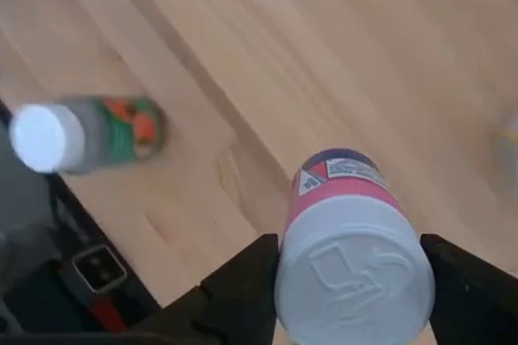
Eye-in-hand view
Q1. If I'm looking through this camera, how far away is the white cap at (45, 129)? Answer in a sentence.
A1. I'd say 0.287 m.

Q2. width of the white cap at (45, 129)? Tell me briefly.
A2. Somewhere near 0.055 m.

